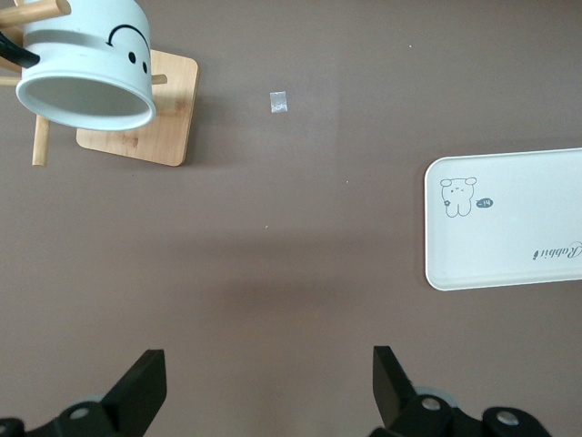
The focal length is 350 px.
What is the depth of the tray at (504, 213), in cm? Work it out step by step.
Physical size ≈ 21.9 cm
Edge pixels: (499, 154), (508, 284)
Size in pixels = √((508 - 499)² + (284 - 154)²) = 130 px
Distance = focal length · physical size / size in pixels = 350 · 21.9 / 130 = 59.0 cm
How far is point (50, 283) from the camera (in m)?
0.565
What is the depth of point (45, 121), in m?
0.301
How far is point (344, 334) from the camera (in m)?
0.594
